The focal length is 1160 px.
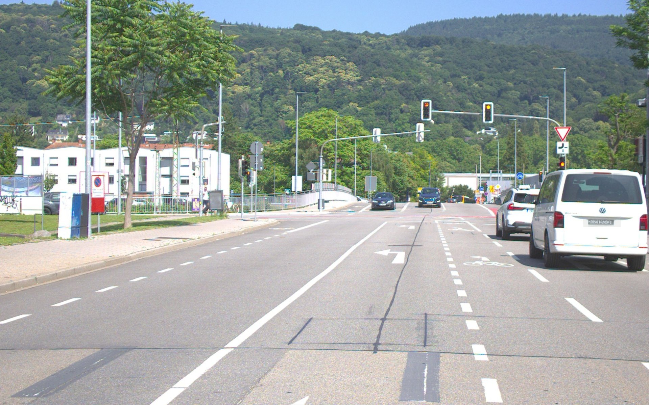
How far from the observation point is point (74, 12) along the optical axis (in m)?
38.7

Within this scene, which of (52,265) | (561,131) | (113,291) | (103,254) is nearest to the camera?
(113,291)

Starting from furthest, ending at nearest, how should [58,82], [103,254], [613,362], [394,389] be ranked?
[58,82] > [103,254] > [613,362] > [394,389]

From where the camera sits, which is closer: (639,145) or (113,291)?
(113,291)

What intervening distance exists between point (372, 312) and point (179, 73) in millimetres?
25523

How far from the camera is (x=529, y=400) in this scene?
8439 millimetres

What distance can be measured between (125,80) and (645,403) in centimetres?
3075

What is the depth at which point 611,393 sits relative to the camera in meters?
8.72

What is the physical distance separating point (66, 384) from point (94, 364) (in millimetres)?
952

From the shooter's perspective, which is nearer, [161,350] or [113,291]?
[161,350]

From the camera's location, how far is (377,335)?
11860 mm

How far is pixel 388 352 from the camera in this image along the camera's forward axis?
1057cm

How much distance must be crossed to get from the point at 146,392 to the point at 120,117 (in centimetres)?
3121

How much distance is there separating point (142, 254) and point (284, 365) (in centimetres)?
1544

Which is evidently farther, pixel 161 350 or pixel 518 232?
pixel 518 232

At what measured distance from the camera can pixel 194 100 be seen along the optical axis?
3874cm

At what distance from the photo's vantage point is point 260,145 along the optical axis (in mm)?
50910

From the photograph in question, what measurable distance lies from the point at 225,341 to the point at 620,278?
11.2m

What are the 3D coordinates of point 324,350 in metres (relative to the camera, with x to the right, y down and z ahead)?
(0.02, 1.40, 10.74)

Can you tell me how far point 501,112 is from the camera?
58608mm

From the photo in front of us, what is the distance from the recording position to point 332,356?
10.3m

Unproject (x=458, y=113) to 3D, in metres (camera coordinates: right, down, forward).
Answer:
(6.98, -4.36, 59.52)

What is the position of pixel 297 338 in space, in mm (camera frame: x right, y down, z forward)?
(-253, 1401, 11662)
